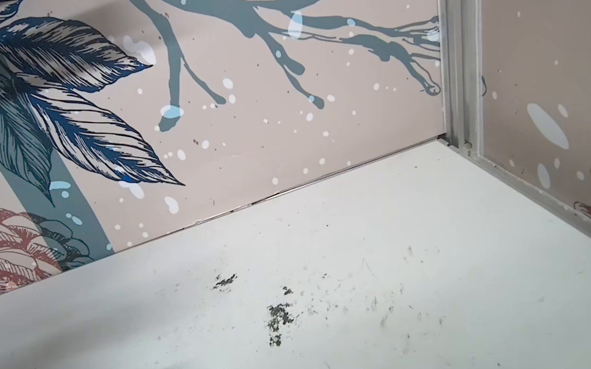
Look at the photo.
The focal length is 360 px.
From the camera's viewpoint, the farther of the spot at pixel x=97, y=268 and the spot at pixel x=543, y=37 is the spot at pixel x=97, y=268.
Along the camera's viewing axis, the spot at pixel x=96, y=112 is 48.4 centimeters out.
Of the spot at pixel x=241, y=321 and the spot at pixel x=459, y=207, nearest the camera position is the spot at pixel x=241, y=321.
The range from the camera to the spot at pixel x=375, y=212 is 43.4 centimeters.
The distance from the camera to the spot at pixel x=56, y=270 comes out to 54.8 centimeters.
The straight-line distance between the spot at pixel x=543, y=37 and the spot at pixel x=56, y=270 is 70.6 centimeters.
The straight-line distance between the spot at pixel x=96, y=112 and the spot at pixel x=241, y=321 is 34.0 centimeters.
